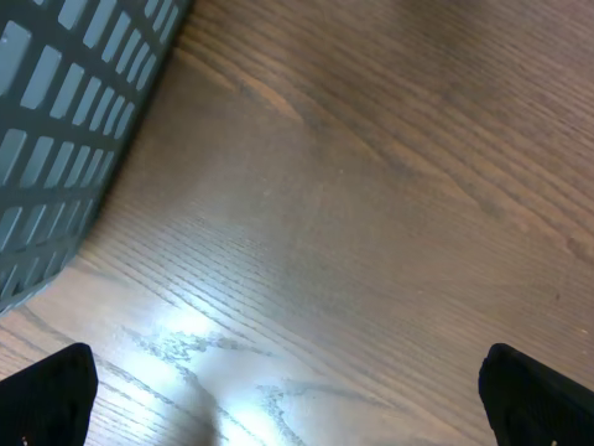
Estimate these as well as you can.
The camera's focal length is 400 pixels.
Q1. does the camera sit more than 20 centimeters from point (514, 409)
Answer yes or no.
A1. no

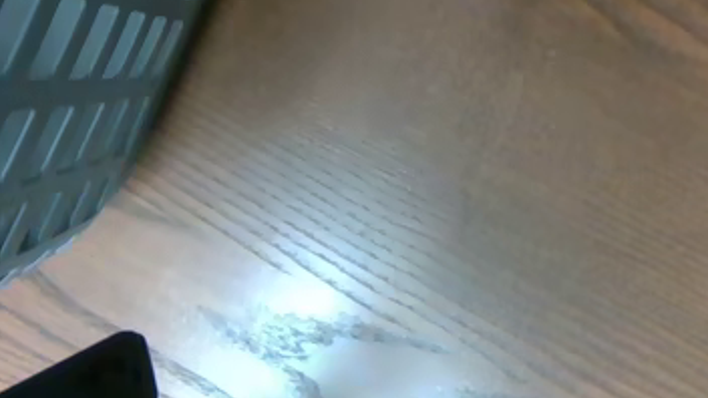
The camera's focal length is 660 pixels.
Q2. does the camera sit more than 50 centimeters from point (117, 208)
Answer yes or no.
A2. no

